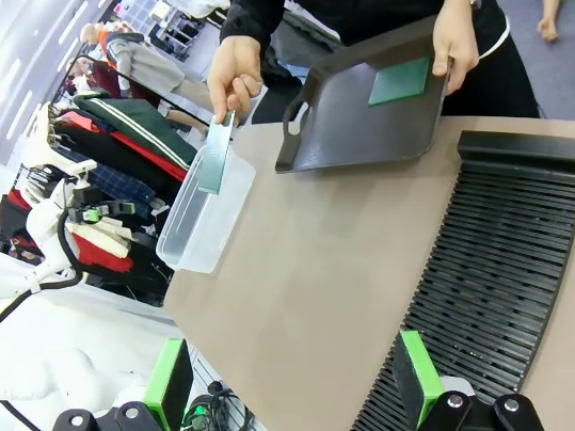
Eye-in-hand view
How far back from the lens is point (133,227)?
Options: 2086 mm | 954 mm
2086 mm
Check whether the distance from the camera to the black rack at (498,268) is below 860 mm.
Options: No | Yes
Yes
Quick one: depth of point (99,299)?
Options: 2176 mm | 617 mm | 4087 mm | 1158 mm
2176 mm
